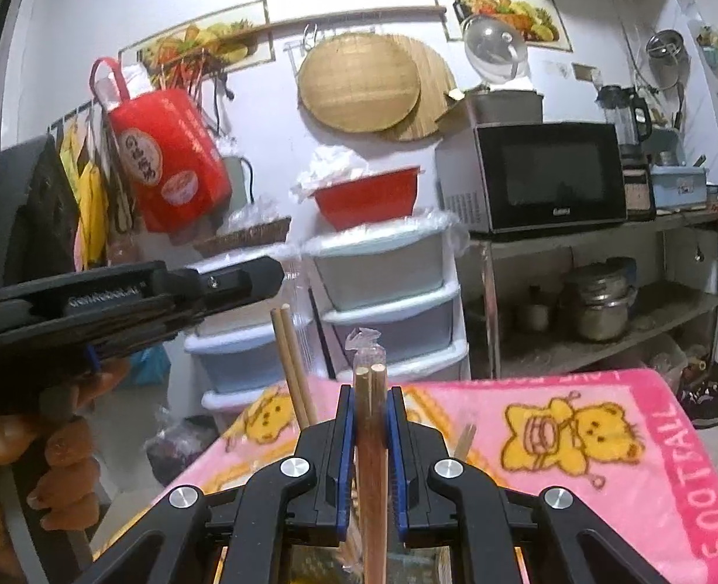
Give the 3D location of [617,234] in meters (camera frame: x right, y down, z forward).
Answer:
(0.702, -0.168, 0.787)

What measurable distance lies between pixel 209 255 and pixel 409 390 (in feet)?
1.842

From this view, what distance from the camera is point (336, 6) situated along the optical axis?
0.951 meters

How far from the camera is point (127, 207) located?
3.265 feet

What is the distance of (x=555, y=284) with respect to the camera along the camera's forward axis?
114.8 centimetres

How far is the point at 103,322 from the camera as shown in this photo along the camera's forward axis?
100 millimetres

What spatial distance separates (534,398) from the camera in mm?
529

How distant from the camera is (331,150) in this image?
92.3 cm

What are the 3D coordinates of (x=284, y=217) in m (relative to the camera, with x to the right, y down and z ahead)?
(-0.182, -0.181, 0.848)

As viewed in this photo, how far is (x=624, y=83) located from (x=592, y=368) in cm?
128.0

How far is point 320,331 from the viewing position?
889 mm

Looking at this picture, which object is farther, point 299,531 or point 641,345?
point 641,345

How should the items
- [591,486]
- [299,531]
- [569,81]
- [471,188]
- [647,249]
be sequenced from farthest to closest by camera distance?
[647,249] > [569,81] > [471,188] > [591,486] > [299,531]

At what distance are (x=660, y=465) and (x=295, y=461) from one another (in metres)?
0.473

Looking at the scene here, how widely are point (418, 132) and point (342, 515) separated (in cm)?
114.3

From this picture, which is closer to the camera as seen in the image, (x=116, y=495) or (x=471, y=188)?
(x=471, y=188)

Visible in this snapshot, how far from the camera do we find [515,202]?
2.507 ft

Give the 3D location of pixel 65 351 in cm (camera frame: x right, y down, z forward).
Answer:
(-12.3, 2.3, 11.2)

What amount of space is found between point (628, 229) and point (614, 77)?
897mm

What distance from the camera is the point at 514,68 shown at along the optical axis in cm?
96.5

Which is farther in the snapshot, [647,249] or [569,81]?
[647,249]

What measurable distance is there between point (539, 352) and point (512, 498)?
3.329ft

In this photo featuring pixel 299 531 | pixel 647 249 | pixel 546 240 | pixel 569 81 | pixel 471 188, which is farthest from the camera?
pixel 647 249
